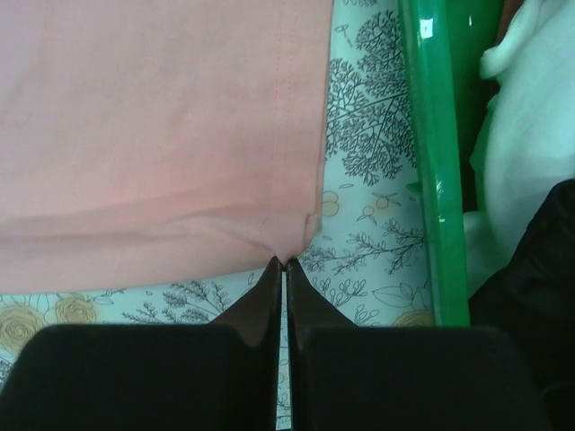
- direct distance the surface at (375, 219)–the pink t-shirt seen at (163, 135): 125 millimetres.
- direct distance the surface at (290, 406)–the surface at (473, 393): 41 millimetres.
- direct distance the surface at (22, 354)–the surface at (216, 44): 172 millimetres.
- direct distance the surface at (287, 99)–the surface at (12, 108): 145 millimetres.
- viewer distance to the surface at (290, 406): 63 millimetres.
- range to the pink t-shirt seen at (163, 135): 186 millimetres.
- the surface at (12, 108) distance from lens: 183 millimetres.
